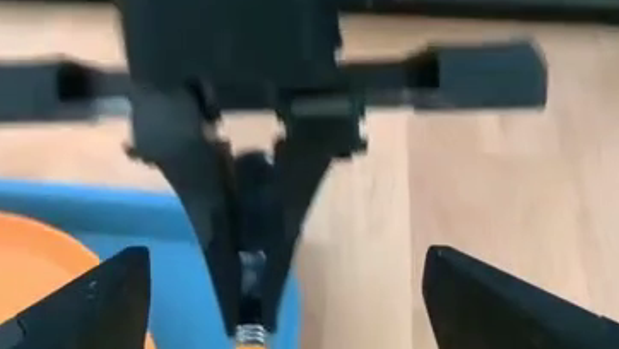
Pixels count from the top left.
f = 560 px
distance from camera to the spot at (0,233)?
About 30.1 centimeters.

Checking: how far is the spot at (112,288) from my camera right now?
About 8.1 centimeters.

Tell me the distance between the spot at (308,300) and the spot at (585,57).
About 28.6 centimeters.

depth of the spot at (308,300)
About 31.8 centimeters.

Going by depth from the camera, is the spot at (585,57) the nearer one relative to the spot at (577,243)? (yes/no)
No.

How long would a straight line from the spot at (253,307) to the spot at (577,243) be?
About 23.2 centimeters.

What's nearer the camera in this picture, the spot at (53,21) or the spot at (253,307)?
The spot at (253,307).

